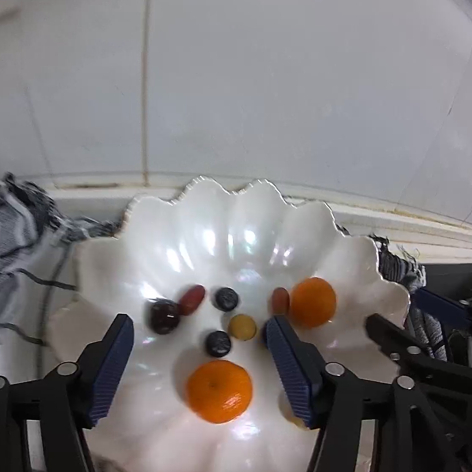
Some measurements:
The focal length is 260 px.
Please report the distance between the lens and the scalloped white bowl. Answer in cm. Tell me briefly.
About 20 cm.

How far back from the lens is the small yellow fruit? Answer in cm. Tell me briefly.
About 20 cm.

